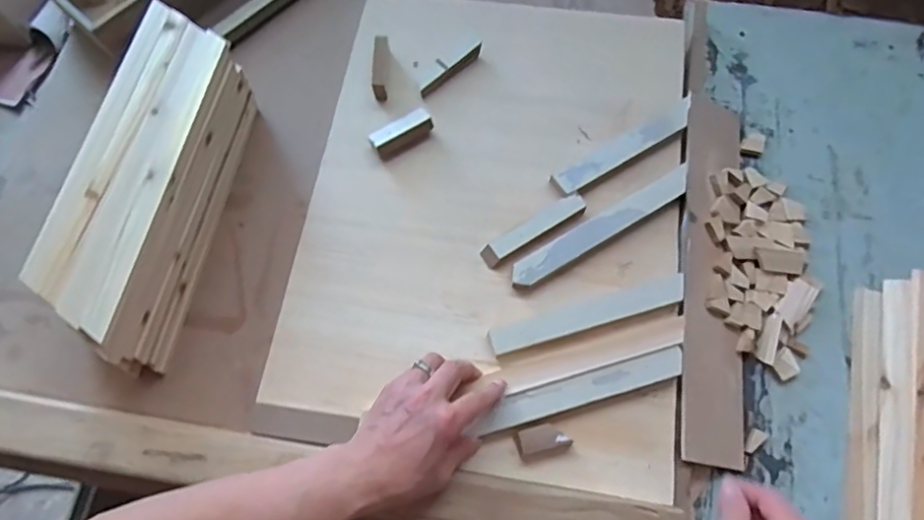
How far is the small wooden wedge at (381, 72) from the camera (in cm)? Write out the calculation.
Opposite edges: (383, 35), (379, 102)
Physical size ≈ 8.4 cm
Apparent size = √((383 - 379)² + (102 - 35)²) = 67 px
Focal length ≈ 560 px
Distance = focal length · physical size / apparent size = 560 · 8.4 / 67 = 70.2 cm
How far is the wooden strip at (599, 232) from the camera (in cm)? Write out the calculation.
Opposite edges: (512, 281), (686, 177)
Physical size ≈ 22.7 cm
Apparent size = √((686 - 512)² + (281 - 177)²) = 203 px
Distance = focal length · physical size / apparent size = 560 · 22.7 / 203 = 62.6 cm
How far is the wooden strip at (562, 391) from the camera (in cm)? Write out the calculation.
Opposite edges: (468, 429), (681, 363)
Physical size ≈ 22.4 cm
Apparent size = √((681 - 468)² + (429 - 363)²) = 223 px
Distance = focal length · physical size / apparent size = 560 · 22.4 / 223 = 56.3 cm
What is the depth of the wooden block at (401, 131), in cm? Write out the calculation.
Opposite edges: (373, 149), (431, 116)
Physical size ≈ 8.0 cm
Apparent size = √((431 - 373)² + (149 - 116)²) = 67 px
Distance = focal length · physical size / apparent size = 560 · 8.0 / 67 = 66.9 cm
